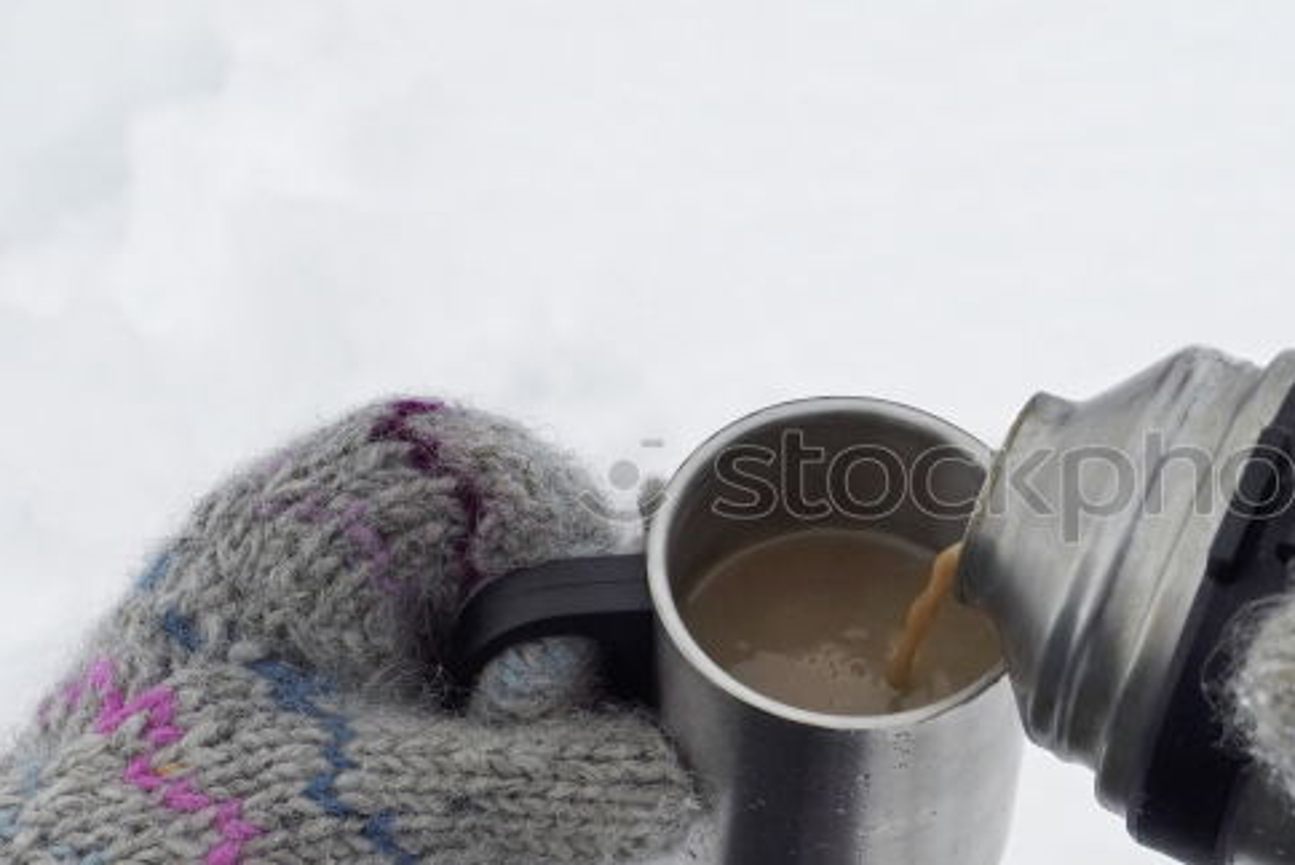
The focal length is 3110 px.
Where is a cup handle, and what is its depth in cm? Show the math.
Position in the image: (560, 617)
Edges: (448, 630), (651, 614)
Span in the image = √((651 - 448)² + (630 - 614)²) = 204 px
True span ≈ 4.1 cm
Distance = focal length × true span / span in the image = 3110 × 4.1 / 204 = 62.5 cm
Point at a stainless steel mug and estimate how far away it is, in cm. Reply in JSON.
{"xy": [774, 761], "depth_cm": 61.1}
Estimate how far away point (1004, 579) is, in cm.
59.9
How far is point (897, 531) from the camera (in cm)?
67.2
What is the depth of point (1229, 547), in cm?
56.3
